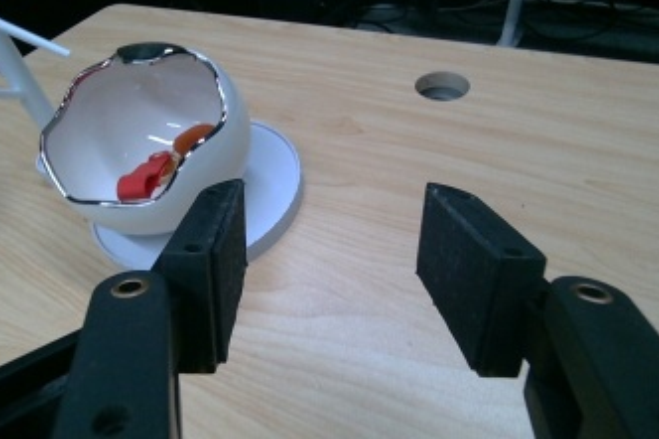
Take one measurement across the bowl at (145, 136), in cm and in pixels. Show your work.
Physical span ≈ 12.8 cm
Edge pixels: (66, 198), (225, 73)
Span in pixels = √((225 − 66)² + (198 − 73)²) = 202 px
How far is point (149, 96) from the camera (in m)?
0.33
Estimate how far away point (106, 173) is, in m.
0.32
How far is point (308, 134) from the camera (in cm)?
38.6
